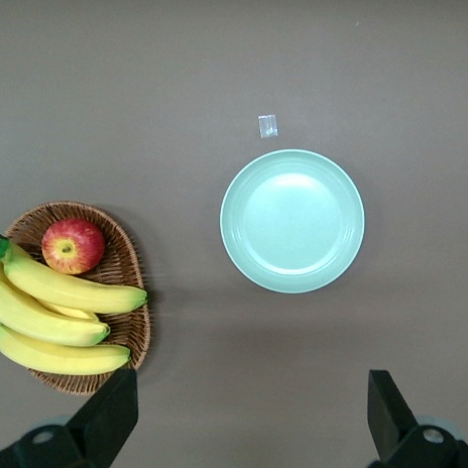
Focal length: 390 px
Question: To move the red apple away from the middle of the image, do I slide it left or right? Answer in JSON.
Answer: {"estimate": "left"}

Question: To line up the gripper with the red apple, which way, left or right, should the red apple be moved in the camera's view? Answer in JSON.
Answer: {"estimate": "right"}

